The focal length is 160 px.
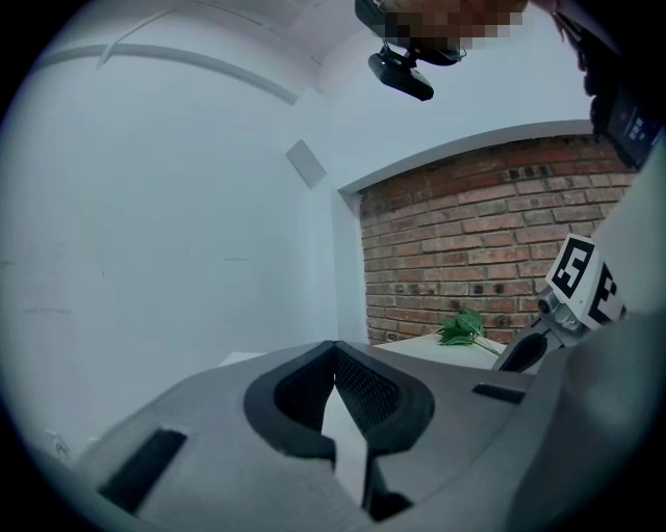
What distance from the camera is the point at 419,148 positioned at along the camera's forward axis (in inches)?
17.89

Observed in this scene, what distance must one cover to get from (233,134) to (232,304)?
0.741 meters

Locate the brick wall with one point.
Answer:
(489,249)

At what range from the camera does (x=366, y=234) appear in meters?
0.796

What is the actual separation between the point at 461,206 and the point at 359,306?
0.640 meters

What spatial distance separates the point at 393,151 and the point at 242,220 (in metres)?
0.662

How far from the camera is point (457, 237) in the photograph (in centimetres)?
50.4

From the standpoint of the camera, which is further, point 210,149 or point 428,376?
point 210,149

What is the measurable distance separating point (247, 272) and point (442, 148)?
861 mm

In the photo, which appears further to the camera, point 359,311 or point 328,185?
point 359,311

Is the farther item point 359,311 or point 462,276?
point 359,311

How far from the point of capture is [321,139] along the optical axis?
0.699 meters

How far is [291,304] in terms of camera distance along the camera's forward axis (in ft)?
2.201

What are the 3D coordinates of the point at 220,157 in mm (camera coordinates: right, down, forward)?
(-456, -443, 483)

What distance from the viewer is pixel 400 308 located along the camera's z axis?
66.5 cm

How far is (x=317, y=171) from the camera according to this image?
72.0 centimetres

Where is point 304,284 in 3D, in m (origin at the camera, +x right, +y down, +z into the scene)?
(-0.130, 0.087, 0.728)

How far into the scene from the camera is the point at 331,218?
0.702 metres
